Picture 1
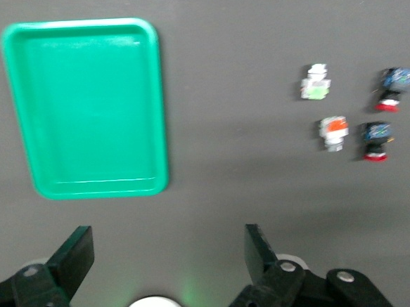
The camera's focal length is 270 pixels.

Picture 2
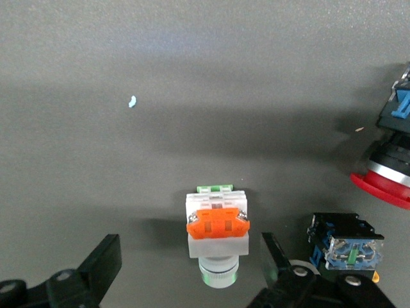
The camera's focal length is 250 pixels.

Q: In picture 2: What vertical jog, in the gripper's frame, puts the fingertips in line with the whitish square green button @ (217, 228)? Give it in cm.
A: up 2.2
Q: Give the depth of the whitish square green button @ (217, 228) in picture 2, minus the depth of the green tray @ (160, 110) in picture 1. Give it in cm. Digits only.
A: -35.1
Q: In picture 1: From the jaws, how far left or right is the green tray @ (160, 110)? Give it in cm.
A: left 3.8
